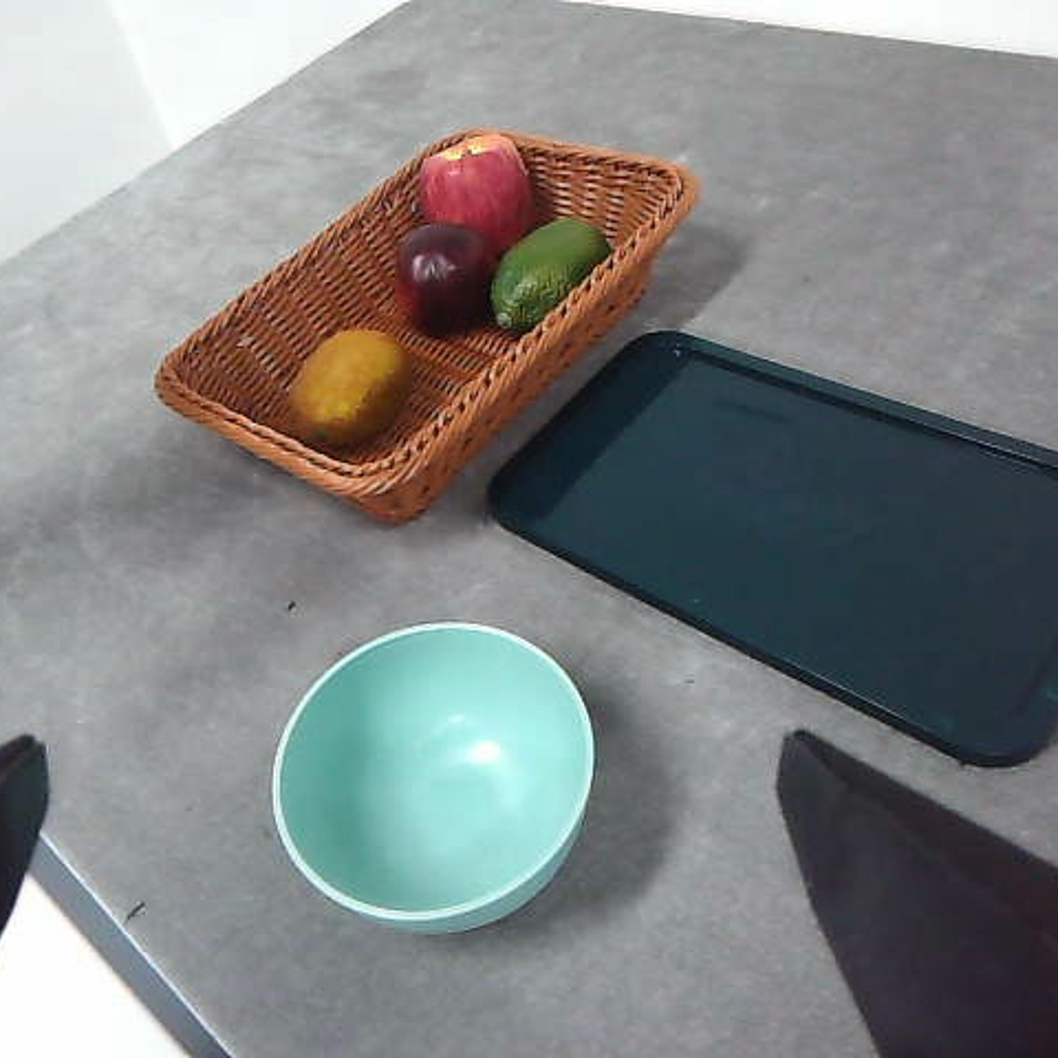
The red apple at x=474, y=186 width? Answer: approx. 6.5 centimetres
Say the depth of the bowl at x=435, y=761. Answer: approx. 41.6 centimetres
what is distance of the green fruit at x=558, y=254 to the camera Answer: approx. 54.1 centimetres
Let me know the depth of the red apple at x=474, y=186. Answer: approx. 58.8 centimetres
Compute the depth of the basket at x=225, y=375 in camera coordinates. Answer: approx. 58.6 centimetres
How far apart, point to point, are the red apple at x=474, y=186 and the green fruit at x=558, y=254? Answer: approx. 8.3 centimetres
